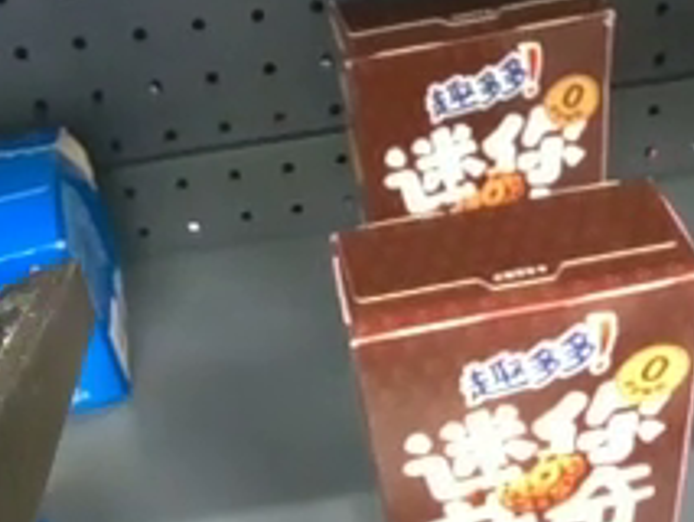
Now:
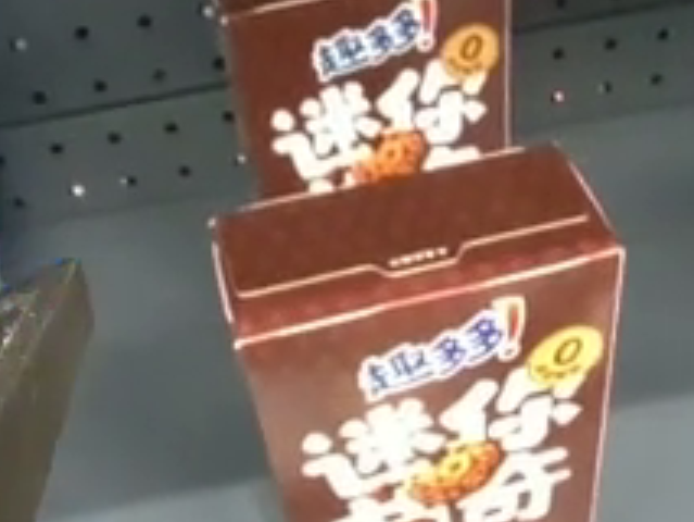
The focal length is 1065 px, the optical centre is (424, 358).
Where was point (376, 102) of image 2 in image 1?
[482, 144]
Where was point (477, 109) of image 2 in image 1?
[576, 154]
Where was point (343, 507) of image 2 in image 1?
[439, 509]
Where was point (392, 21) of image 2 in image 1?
[501, 68]
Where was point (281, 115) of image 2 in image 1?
[394, 153]
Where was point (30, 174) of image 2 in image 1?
[157, 206]
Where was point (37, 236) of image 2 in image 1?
[160, 264]
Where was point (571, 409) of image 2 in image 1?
[656, 426]
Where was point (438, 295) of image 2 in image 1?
[536, 307]
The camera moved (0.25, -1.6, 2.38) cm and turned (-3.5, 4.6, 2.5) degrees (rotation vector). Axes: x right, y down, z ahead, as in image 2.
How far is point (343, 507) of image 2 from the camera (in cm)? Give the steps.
Match in image 1: (439, 509)
Lens distortion: small
Corrected for the turn = (439, 509) rotated by (3.5, -4.6, -2.5) degrees = (359, 444)
Shift in y = 444 − 507 = -63 px
Pixels from centre = 444 − 358 = 86 px
Depth = (focal length × move down − pixels from centre × move ahead) / shift = (1065 × (-1.6) − 86 × 2.38) / (-63) = (-1704 − 204.68) / (-63) = -1908.68 / (-63) = 30.3 cm
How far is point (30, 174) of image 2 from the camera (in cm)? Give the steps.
Match in image 1: (157, 206)
Lens distortion: small
Corrected for the turn = (157, 206) rotated by (3.5, -4.6, -2.5) degrees = (53, 149)
Shift in y = 149 − 174 = -25 px
Pixels from centre = 149 − 358 = -209 px
Depth = (focal length × move down − pixels from centre × move ahead) / shift = (1065 × (-1.6) − (-209) × 2.38) / (-25) = (-1704 − (-497.42)) / (-25) = -1206.58 / (-25) = 48.3 cm
